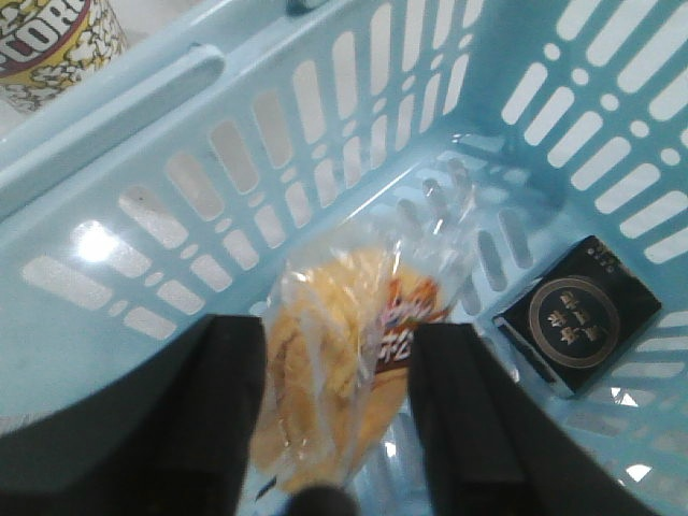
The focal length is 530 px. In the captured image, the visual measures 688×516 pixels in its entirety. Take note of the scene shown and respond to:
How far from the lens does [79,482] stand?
6.1 centimetres

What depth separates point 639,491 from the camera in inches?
7.35

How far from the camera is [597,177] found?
29.5 cm

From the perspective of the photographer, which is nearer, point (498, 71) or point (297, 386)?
point (297, 386)

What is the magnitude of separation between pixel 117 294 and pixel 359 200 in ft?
0.519

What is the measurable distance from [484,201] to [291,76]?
0.180 m

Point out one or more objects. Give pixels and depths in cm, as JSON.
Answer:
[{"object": "bread", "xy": [344, 376], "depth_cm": 16.4}, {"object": "black tissue packet", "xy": [575, 316], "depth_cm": 28.7}, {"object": "popcorn cup", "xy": [48, 44], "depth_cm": 28.5}]

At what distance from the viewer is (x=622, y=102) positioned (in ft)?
0.827

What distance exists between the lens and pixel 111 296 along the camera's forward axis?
221mm

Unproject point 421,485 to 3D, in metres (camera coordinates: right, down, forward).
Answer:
(0.040, 0.131, 0.278)

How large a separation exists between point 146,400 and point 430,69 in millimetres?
230

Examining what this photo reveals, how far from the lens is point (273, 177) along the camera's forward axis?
0.792ft

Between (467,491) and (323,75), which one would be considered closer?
(467,491)

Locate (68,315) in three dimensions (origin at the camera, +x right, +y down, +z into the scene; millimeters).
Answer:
(-106, 31, 204)

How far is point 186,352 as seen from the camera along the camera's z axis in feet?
0.320

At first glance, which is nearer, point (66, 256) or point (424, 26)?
point (66, 256)

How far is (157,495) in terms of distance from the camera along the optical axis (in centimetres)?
7.6

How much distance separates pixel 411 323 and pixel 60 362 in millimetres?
134
